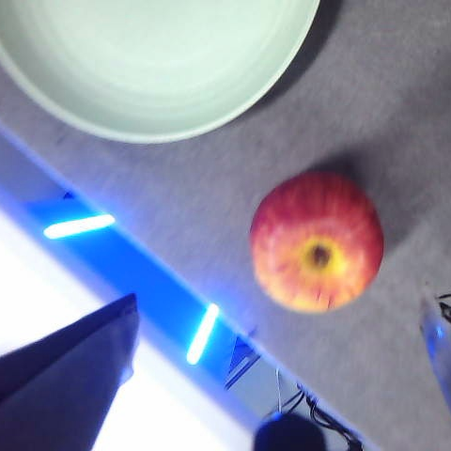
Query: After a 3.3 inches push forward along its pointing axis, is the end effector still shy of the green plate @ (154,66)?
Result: Yes.
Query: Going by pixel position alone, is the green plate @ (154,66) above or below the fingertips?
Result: Above.
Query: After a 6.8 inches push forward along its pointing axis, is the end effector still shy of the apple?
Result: No.
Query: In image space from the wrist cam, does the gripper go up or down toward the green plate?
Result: Up.
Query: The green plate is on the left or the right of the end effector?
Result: Left.
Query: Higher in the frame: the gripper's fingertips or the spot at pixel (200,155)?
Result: The spot at pixel (200,155).
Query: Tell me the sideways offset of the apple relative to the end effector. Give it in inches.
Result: Right by 0.7 inches.
